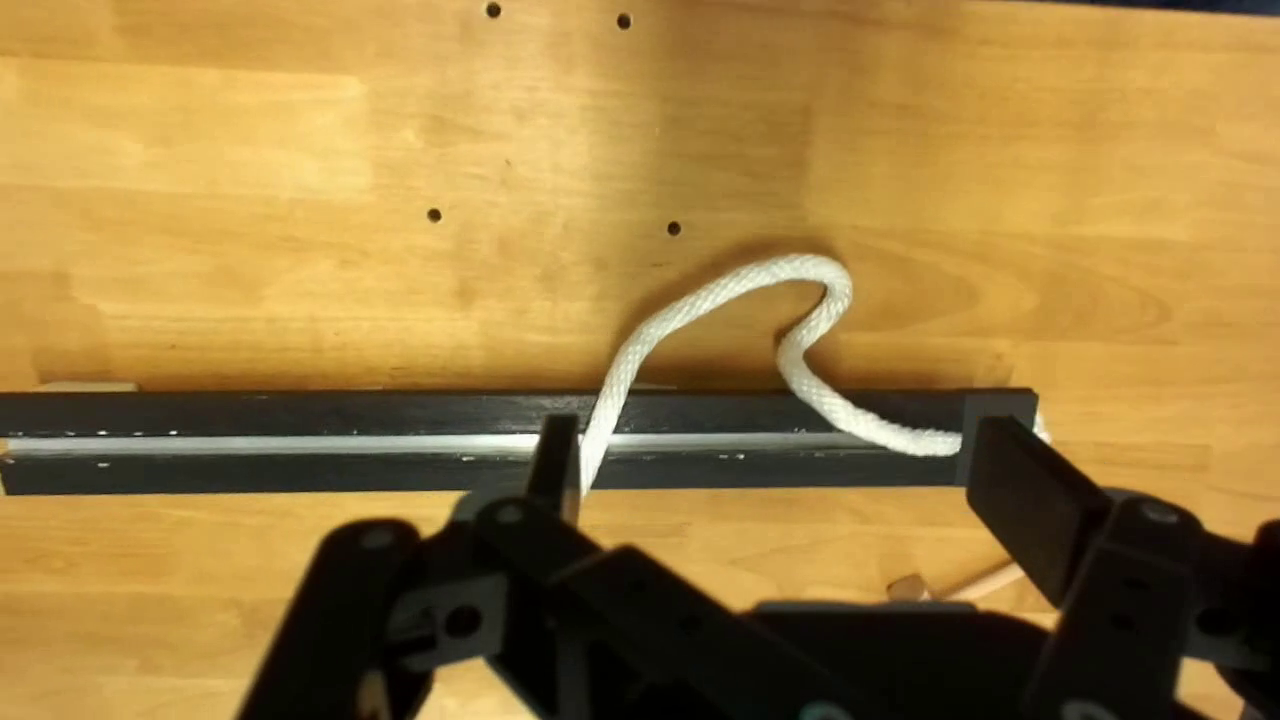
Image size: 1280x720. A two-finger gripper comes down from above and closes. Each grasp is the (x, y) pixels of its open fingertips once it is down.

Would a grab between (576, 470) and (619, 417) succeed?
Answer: No

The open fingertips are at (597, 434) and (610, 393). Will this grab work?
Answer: No

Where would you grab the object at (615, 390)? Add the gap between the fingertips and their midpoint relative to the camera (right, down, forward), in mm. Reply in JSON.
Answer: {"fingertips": [[576, 402], [631, 422]], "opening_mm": 38, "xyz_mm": [-25, 31, 468]}

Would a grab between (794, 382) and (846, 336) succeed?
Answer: No

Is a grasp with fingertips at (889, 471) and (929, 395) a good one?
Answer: Yes

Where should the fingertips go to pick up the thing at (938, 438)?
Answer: [[862, 447], [889, 398]]

